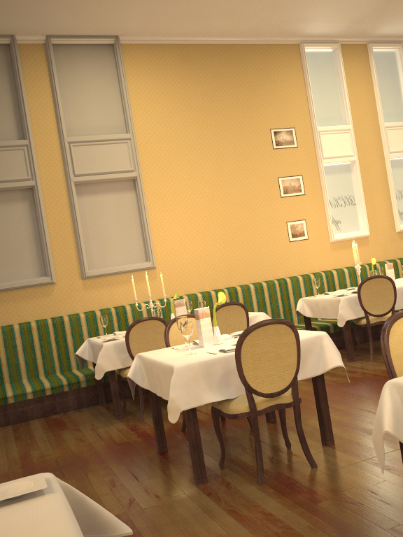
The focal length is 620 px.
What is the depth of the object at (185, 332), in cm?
464.9
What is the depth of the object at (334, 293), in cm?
794.4
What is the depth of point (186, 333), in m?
4.12
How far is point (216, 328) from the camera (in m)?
4.44
